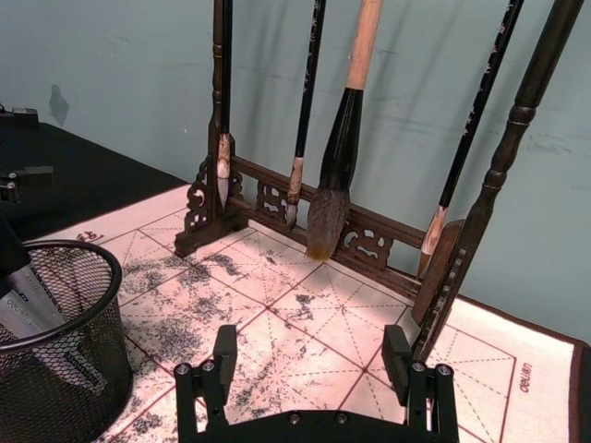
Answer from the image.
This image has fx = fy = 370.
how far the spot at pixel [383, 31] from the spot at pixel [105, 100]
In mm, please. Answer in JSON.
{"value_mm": 481}
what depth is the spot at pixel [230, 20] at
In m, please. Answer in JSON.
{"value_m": 0.301}
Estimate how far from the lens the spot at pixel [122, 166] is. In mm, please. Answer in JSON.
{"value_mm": 576}
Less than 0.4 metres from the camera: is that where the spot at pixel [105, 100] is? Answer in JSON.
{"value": false}
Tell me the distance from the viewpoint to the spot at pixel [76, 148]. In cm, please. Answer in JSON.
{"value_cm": 62.5}
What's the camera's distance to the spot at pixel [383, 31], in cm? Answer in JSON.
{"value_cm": 35.0}
